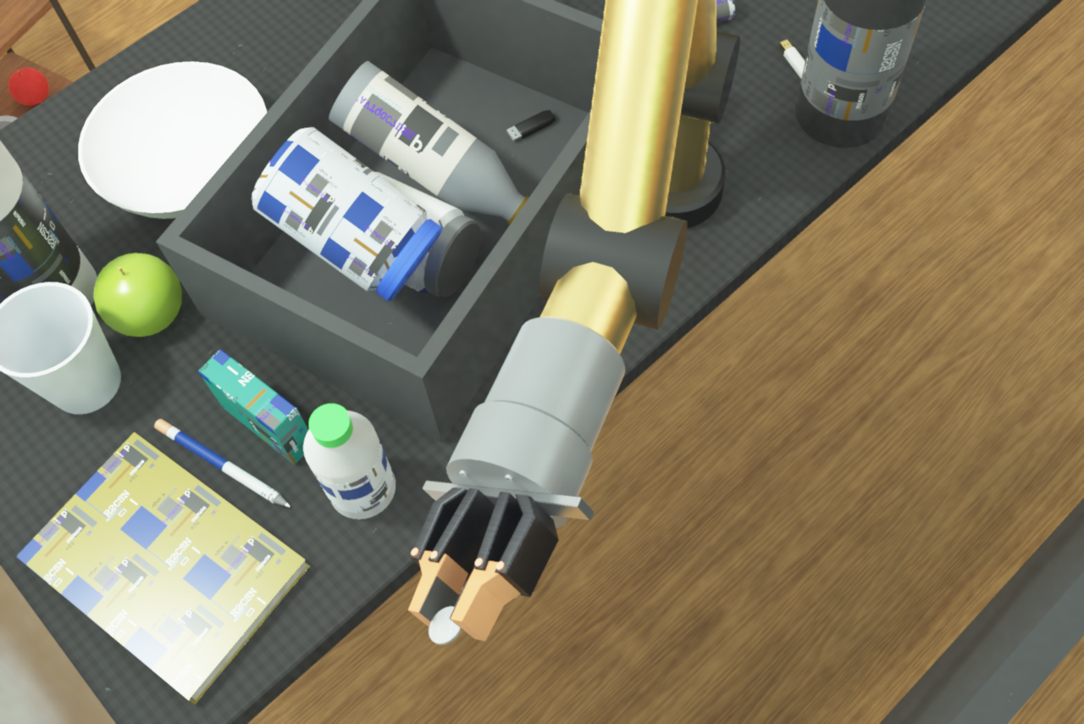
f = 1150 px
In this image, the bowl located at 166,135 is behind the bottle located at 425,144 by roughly 153 mm.
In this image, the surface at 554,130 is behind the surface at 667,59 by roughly 440 mm.
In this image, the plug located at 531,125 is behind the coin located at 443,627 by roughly 495 mm.
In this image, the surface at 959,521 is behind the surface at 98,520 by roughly 713 mm.
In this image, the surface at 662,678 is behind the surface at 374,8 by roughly 516 mm.
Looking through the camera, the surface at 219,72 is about 1107 mm away.
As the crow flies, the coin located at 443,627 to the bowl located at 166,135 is 709 mm.
